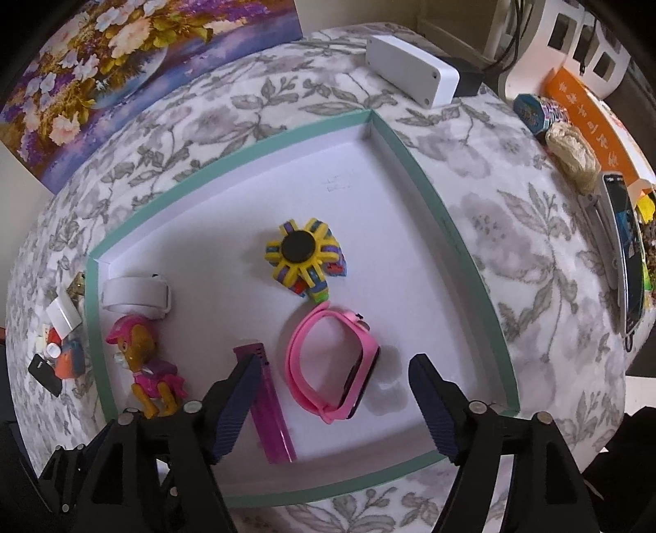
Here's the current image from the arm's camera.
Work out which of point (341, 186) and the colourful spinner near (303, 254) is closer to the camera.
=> I'd say the colourful spinner near (303, 254).
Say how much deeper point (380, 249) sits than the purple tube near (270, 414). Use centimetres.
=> Looks like 2.5 centimetres.
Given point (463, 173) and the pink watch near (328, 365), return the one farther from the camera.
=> The more distant is point (463, 173).
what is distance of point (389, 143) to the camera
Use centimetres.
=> I'd say 16.0 centimetres.
